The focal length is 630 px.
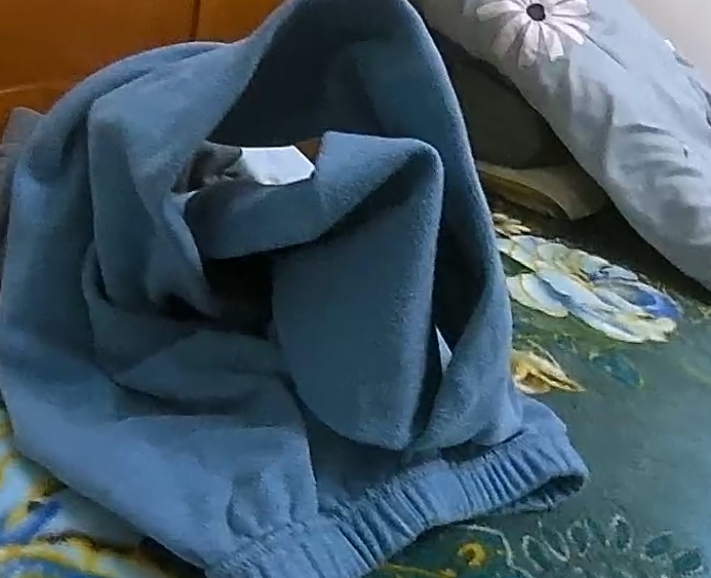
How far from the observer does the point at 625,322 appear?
0.479 meters

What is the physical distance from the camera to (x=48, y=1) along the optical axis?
1.440 ft

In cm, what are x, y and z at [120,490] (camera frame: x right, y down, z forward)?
(-7.3, 6.2, 18.0)

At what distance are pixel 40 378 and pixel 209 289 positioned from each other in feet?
0.297

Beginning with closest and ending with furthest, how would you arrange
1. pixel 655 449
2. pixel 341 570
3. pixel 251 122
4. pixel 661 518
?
pixel 341 570
pixel 251 122
pixel 661 518
pixel 655 449

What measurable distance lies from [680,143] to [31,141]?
609 mm

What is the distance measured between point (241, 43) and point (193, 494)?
0.147 m

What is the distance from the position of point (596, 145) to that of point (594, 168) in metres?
0.025

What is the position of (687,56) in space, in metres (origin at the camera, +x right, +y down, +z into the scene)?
(0.961, -0.693, 1.539)

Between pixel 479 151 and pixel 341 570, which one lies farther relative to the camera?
pixel 479 151

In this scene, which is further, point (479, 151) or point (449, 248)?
point (479, 151)

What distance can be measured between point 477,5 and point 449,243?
546mm

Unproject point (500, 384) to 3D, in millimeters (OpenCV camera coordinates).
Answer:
(50, 31, 211)

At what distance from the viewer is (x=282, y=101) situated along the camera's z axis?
216mm

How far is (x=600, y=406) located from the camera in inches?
13.68

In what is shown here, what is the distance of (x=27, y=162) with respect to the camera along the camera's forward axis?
9.57 inches

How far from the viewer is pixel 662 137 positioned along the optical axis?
0.592 m

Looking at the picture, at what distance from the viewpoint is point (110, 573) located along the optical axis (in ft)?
0.565

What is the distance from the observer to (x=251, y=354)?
0.784 ft

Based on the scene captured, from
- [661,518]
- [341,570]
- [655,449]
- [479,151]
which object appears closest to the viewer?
[341,570]

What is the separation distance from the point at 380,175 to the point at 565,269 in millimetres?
436

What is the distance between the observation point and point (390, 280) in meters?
0.184

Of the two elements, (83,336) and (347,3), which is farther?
(83,336)
